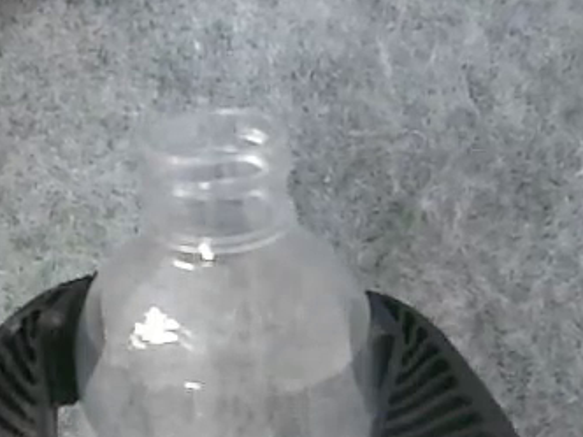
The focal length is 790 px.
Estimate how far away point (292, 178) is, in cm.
19.5
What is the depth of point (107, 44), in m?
0.195
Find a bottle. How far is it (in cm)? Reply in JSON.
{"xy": [227, 383], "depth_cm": 12.6}
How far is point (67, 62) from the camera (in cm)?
19.3
